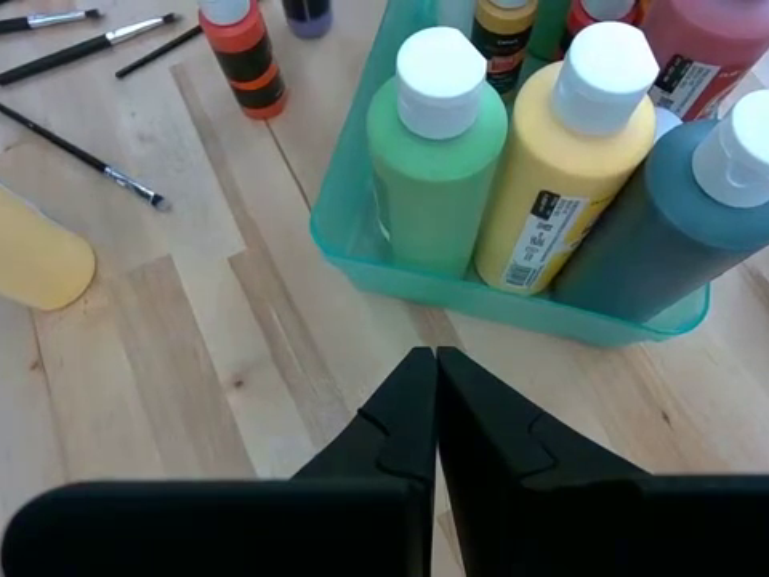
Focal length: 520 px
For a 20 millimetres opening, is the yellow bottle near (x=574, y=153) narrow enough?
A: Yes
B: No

B

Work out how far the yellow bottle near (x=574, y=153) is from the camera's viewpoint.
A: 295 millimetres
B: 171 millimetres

B

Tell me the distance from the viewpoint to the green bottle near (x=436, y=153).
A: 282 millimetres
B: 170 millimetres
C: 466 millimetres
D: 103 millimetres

B

